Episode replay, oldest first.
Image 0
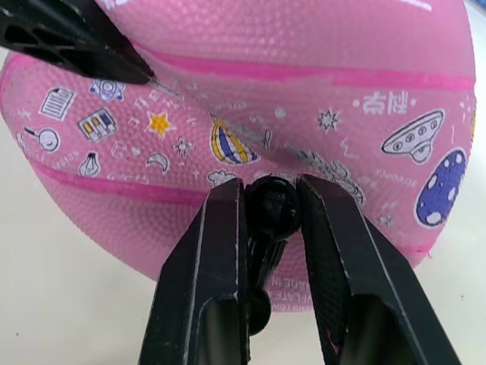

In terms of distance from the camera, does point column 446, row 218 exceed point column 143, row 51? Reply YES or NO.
YES
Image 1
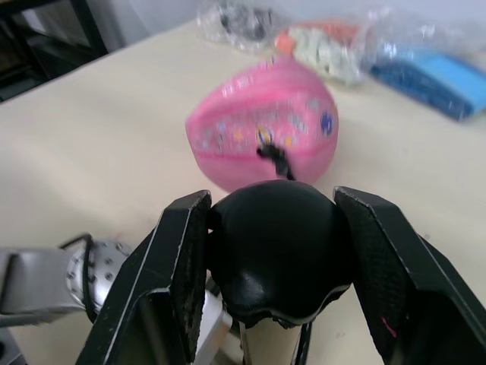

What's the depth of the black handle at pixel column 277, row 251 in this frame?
I'd say 8 centimetres.
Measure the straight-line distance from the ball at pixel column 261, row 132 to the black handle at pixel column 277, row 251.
Roughly 24 centimetres.
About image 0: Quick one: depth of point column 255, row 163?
The depth is 11 centimetres.
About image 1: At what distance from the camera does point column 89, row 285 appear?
Roughly 24 centimetres.
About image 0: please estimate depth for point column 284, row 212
Its depth is about 10 centimetres.
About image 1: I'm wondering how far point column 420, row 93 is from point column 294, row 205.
I'd say 51 centimetres.
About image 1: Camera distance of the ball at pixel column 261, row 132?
30 centimetres from the camera.
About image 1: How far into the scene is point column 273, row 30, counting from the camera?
67 centimetres or so.
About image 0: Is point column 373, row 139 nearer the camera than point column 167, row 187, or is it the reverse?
Point column 373, row 139 is closer to the camera.
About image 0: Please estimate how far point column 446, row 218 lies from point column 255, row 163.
6 centimetres or so.
